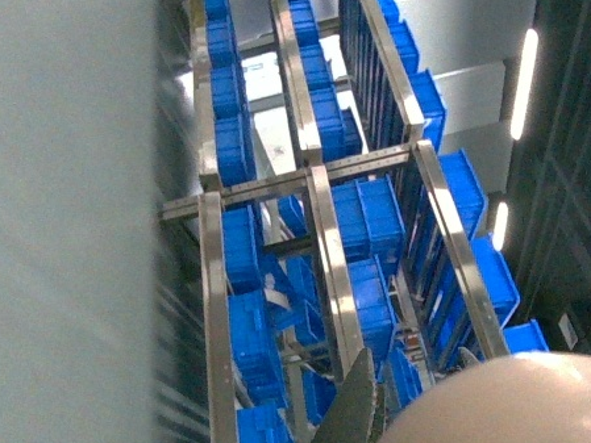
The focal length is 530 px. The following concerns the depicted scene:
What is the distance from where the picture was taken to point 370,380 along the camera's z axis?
0.10 metres

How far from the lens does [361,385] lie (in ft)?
0.33

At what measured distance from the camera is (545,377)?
0.08 m

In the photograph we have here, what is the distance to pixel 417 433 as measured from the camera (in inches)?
3.26

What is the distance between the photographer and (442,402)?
0.09 meters

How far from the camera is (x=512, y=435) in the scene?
0.242 feet
